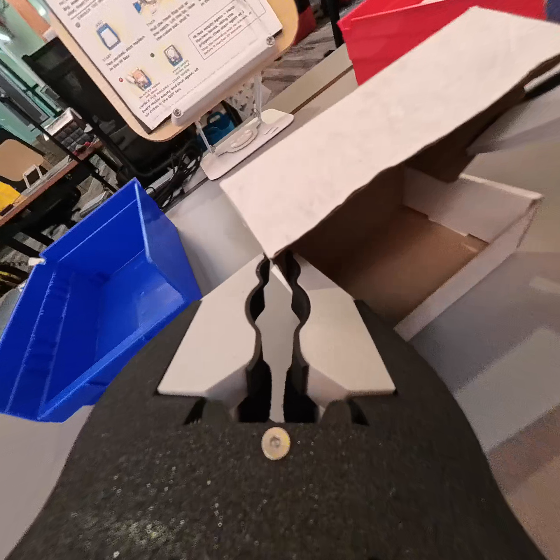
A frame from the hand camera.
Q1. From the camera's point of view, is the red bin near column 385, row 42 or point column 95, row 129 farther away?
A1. point column 95, row 129

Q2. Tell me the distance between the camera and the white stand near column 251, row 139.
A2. ~52.4 centimeters

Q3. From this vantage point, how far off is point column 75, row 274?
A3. ~42.8 centimeters

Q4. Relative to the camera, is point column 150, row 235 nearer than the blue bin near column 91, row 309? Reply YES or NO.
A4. YES

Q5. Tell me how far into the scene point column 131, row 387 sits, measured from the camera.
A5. ~6.4 centimeters

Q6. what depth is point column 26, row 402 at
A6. ~24.5 centimeters

